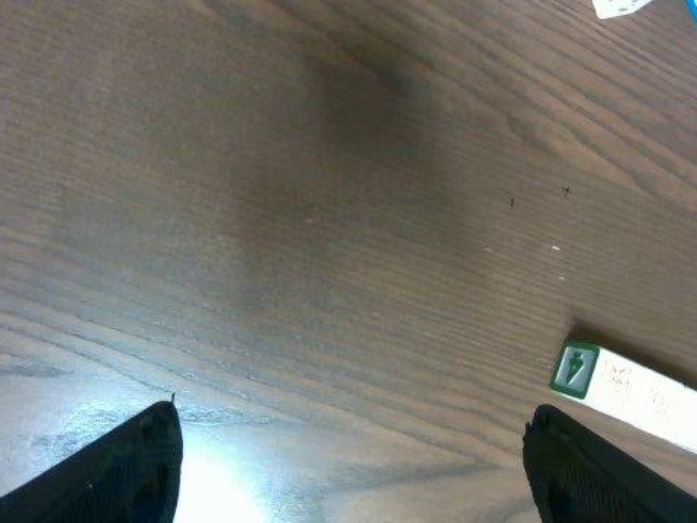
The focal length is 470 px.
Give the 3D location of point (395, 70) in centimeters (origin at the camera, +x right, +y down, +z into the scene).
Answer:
(2.6, -10.4, 25.6)

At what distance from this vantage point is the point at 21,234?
209 mm

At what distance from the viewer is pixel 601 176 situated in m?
0.284

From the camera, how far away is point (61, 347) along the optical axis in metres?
0.211

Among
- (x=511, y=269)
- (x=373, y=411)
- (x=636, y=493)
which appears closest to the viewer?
(x=636, y=493)

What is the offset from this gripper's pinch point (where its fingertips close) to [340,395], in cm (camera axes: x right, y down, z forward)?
(-0.4, 3.4, 14.4)

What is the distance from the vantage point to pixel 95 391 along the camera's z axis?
0.699ft

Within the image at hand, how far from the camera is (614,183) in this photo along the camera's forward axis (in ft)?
0.939

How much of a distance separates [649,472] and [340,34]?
24.2 centimetres

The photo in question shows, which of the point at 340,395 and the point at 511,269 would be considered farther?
the point at 511,269

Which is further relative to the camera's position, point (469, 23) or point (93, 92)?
point (469, 23)

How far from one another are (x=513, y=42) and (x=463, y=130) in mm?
64

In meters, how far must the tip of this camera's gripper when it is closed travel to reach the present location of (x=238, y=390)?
0.146

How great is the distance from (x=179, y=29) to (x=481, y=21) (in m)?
0.166

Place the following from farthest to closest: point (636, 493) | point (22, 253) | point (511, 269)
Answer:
point (511, 269)
point (22, 253)
point (636, 493)

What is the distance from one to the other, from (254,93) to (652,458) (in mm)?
314

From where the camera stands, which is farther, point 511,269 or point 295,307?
point 511,269

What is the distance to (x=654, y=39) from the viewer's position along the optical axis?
0.299 meters

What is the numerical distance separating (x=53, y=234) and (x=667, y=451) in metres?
0.362

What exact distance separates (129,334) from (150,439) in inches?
5.87

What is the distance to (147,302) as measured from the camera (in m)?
0.220

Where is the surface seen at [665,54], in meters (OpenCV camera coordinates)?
(0.206, -0.134, 0.300)

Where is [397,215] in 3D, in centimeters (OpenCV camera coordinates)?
(2.6, -2.4, 25.1)

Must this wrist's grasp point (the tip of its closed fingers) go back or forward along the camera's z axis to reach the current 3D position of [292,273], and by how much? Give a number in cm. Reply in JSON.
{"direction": "forward", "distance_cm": 14.2}

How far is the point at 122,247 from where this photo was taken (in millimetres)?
219

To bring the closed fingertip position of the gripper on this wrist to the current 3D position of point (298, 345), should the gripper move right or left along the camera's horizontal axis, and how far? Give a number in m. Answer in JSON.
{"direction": "left", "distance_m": 0.025}

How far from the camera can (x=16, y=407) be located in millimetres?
205
